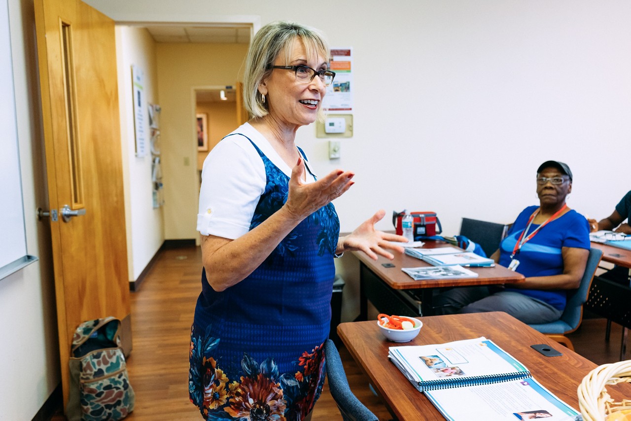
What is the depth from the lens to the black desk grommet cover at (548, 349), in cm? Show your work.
Edge pixels: (530, 346), (562, 354)
True span across the view ≈ 8.9 cm
Span in pixels = √((562 - 530)² + (354 - 346)²) = 33 px
Focal length ≈ 460 px
Distance = focal length · true span / span in pixels = 460 · 8.9 / 33 = 124.1 cm
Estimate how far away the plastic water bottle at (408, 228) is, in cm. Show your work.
Edge pixels: (407, 210), (408, 242)
True span across the view ≈ 20.1 cm
Span in pixels = √((408 - 407)² + (242 - 210)²) = 32 px
Distance = focal length · true span / span in pixels = 460 · 20.1 / 32 = 288.9 cm
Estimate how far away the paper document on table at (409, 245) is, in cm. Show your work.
Edge pixels: (393, 243), (424, 242)
True span across the view ≈ 18.7 cm
Span in pixels = √((424 - 393)² + (243 - 242)²) = 31 px
Distance = focal length · true span / span in pixels = 460 · 18.7 / 31 = 277.5 cm
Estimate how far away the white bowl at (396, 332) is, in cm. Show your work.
Edge pixels: (377, 324), (422, 324)
True span across the view ≈ 13.0 cm
Span in pixels = 422 - 377 = 45 px
Distance = focal length · true span / span in pixels = 460 · 13.0 / 45 = 132.9 cm
